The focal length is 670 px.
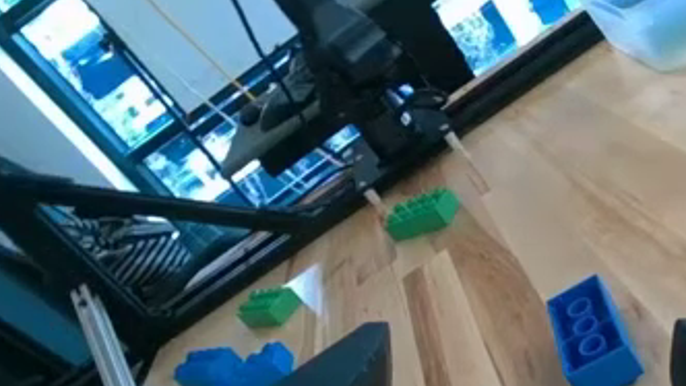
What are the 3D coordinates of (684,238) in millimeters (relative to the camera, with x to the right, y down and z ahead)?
(192, 25, 349)

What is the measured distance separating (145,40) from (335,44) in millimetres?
2977

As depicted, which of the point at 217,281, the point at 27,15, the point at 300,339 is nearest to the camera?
the point at 300,339

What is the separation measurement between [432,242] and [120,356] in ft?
1.280

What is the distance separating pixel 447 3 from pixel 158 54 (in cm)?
265.5

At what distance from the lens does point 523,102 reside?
0.705 m

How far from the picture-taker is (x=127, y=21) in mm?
3443

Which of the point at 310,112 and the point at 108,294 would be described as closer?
the point at 310,112

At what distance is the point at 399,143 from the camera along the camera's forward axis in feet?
2.447

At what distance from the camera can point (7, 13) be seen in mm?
3451

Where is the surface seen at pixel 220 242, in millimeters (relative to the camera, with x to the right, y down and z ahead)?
(-146, 63, 872)

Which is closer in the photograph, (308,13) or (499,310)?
(499,310)

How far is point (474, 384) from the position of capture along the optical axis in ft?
1.224

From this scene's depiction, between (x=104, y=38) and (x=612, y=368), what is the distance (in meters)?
3.524

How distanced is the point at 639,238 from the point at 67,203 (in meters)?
0.594

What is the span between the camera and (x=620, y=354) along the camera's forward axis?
284mm

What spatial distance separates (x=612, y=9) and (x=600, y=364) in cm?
39.4

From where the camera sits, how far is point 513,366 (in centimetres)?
36.1

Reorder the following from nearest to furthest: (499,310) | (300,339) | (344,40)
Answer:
1. (499,310)
2. (300,339)
3. (344,40)

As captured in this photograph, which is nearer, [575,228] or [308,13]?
[575,228]

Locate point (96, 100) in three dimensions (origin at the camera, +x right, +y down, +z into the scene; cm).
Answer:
(-117.1, -44.6, 359.5)

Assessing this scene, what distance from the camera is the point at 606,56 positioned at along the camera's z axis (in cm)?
65.7

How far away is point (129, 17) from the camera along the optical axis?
3.434 meters
